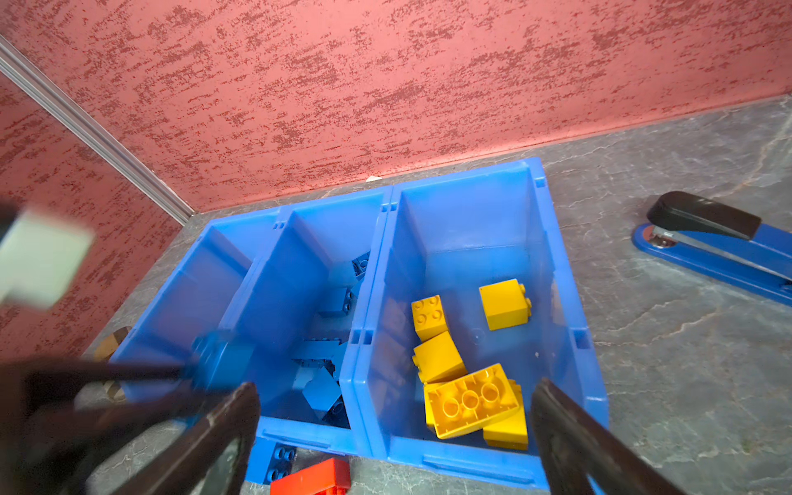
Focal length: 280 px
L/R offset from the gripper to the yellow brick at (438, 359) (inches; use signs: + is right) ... +1.7
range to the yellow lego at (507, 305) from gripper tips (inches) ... 8.3
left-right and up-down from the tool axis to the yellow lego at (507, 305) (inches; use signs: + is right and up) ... (+4.4, -3.4)
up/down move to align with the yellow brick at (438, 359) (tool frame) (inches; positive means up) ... -4.8
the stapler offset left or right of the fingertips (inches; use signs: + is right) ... +10.8
